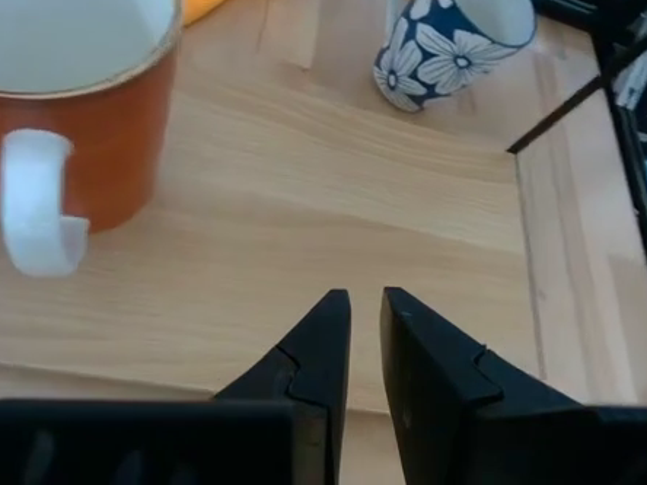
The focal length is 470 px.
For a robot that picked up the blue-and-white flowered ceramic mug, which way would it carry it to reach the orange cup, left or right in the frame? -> left
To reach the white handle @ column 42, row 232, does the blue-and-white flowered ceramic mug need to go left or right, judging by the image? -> left
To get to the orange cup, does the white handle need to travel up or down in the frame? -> up
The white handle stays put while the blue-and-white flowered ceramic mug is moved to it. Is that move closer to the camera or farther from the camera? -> closer
